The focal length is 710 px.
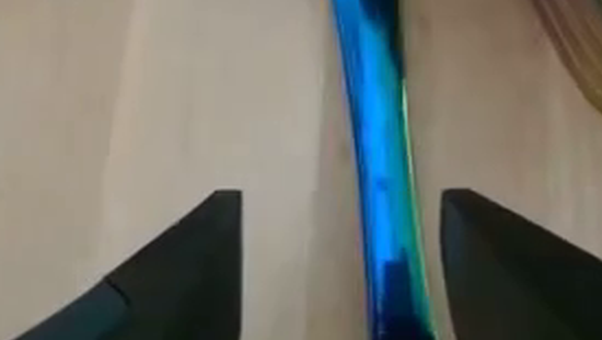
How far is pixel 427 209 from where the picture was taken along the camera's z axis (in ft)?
0.479

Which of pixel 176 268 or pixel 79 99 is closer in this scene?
pixel 176 268

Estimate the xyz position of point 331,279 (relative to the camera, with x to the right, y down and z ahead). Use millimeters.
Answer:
(6, 22, 144)

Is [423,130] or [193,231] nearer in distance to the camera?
[193,231]

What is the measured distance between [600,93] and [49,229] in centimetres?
11.8

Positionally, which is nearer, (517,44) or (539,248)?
(539,248)

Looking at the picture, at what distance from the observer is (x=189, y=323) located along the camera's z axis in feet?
0.226

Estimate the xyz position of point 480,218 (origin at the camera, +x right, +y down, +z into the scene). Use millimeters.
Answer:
(24, 6, 95)

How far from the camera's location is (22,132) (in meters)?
0.157

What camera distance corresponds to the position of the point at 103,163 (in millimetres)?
154

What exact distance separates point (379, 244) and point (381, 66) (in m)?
0.037

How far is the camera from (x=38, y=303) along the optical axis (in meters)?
0.149

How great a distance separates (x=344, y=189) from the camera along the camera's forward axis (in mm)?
148

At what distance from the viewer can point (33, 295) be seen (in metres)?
0.149

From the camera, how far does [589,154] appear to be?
0.145m

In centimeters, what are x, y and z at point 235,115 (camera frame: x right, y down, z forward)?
(-1.4, -1.2, 15.4)

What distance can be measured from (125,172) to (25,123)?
0.087 ft

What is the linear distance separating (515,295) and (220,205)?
4.1 cm

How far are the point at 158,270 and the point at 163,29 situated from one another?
0.094m

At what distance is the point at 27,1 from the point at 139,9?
1.10 inches

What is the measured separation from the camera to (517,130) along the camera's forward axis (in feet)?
0.484
